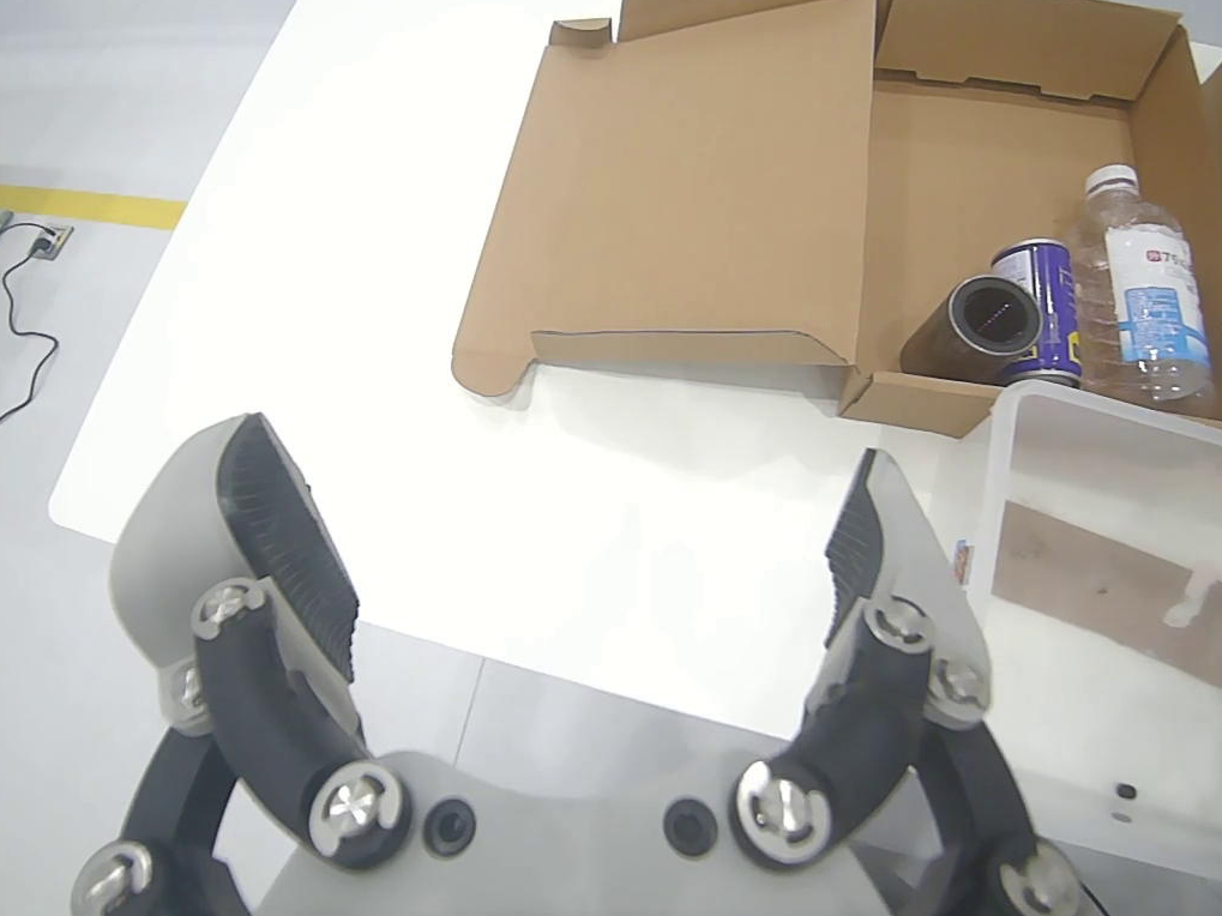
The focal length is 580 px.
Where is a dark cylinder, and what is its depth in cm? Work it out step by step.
Pixel: (983, 324)
Opposite edges: (939, 305), (1001, 368)
Size in pixels = √((1001 - 939)² + (368 - 305)²) = 88 px
Real size ≈ 4.7 cm
Depth = focal length · real size / size in pixels = 580 · 4.7 / 88 = 31.0 cm
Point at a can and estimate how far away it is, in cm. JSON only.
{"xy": [1037, 263], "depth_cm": 34.2}
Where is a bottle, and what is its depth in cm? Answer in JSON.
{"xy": [1138, 297], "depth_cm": 30.9}
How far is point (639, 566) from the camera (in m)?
0.365
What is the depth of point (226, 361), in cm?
45.9
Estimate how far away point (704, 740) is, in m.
0.349
